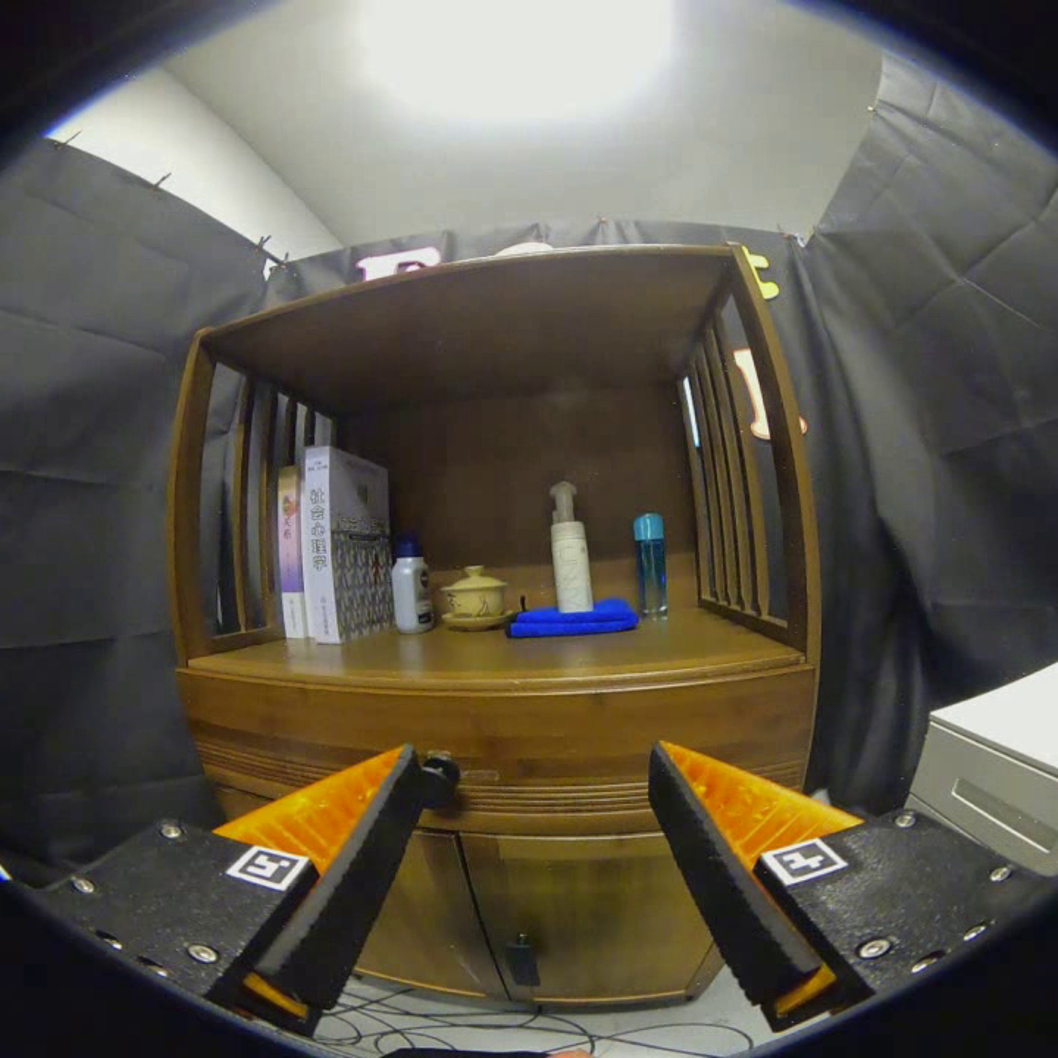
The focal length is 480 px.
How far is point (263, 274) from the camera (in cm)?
116.8
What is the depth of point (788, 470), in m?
0.299
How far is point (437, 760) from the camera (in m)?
0.299
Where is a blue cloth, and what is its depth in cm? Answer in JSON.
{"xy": [612, 619], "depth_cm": 49.0}
